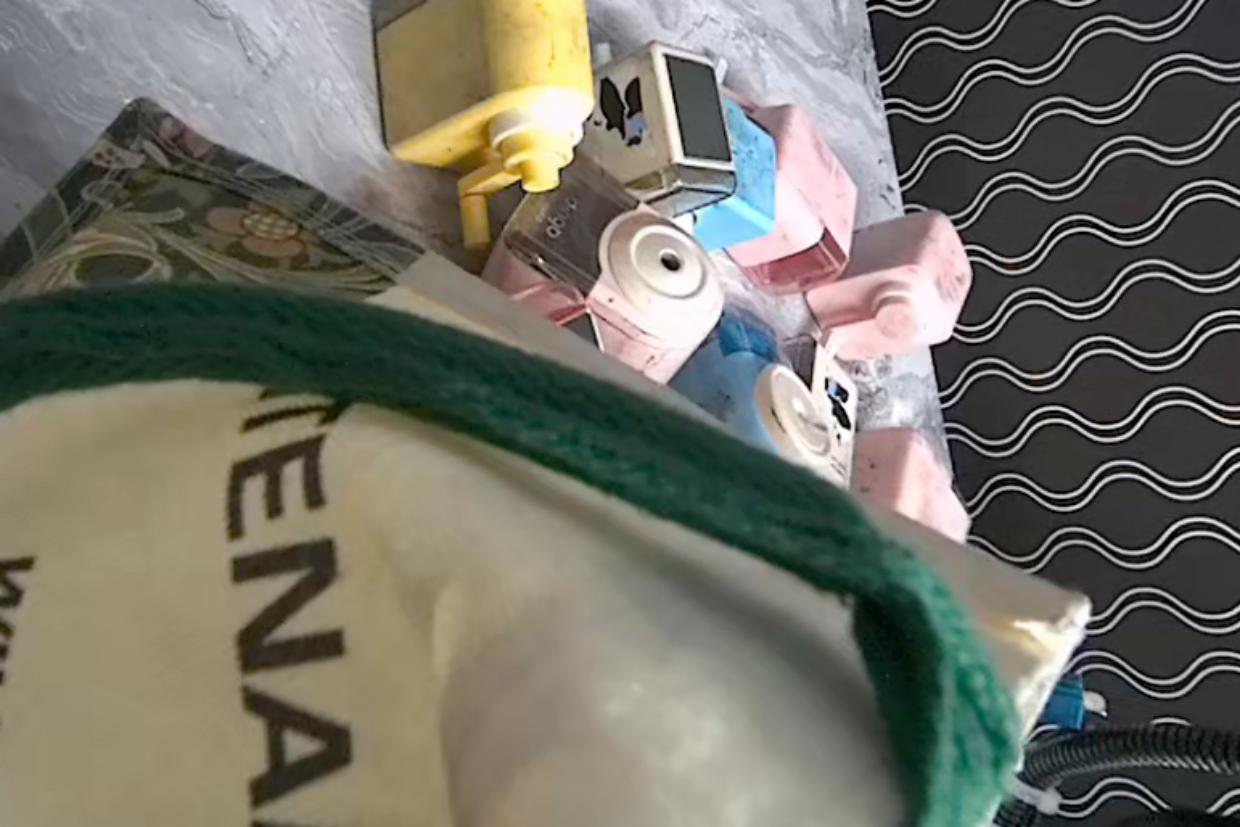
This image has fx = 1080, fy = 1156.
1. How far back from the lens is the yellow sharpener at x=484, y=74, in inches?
Its depth is about 15.9 in.
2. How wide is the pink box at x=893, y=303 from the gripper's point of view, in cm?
It's about 7.1 cm across.
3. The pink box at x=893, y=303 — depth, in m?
Looks like 0.631 m.
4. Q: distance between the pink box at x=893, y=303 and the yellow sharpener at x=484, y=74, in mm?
About 328 mm, straight-line.
